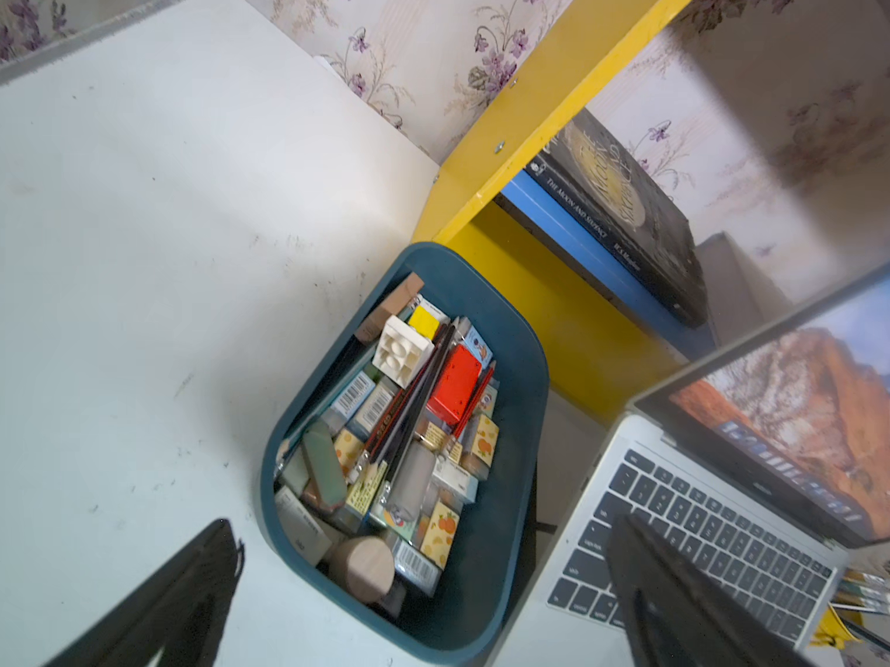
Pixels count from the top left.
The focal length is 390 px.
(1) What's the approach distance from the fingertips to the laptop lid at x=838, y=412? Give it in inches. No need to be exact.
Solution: 4 inches
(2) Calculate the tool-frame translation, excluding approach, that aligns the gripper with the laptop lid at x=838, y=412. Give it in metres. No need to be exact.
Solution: right: 0.23 metres, down: 0.06 metres
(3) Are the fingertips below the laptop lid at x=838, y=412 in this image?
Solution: yes
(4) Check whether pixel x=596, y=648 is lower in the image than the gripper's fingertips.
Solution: yes
